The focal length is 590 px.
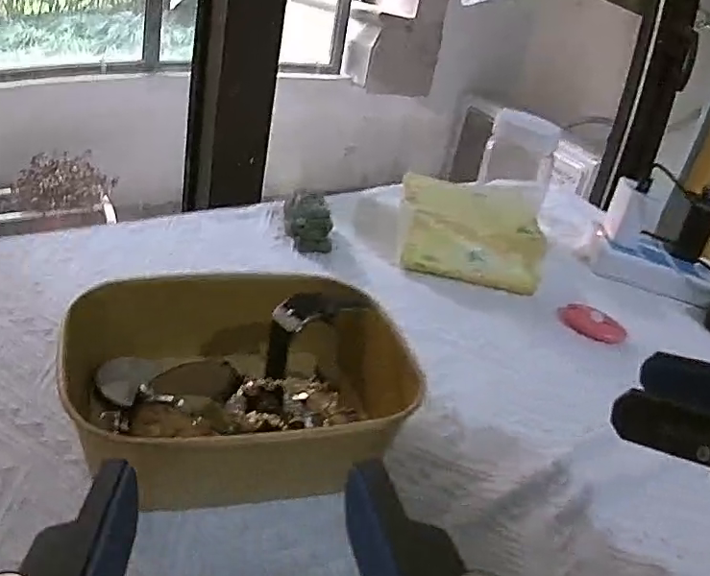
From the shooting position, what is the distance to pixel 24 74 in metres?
1.596

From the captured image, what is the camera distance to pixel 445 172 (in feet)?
8.661

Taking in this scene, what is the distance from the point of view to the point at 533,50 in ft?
7.643

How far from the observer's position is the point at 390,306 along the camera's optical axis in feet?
1.398

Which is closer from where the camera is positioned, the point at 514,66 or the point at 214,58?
the point at 214,58

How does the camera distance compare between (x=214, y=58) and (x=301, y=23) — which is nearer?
(x=214, y=58)

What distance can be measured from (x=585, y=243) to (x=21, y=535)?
1.873 feet

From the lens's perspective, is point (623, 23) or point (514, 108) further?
point (514, 108)

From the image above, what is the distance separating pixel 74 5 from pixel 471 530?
193.7cm

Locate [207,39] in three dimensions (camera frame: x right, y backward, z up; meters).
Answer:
(-0.144, -0.563, 0.261)

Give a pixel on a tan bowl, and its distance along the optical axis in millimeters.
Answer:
(245, 475), 239 millimeters

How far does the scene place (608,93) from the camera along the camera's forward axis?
6.680ft

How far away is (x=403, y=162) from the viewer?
8.232 ft

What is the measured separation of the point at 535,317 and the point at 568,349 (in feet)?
0.138

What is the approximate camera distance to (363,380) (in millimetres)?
322

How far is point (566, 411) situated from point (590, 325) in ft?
0.353

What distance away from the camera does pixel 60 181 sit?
60.80 inches

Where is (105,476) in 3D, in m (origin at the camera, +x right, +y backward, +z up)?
(-0.048, -0.104, -0.037)
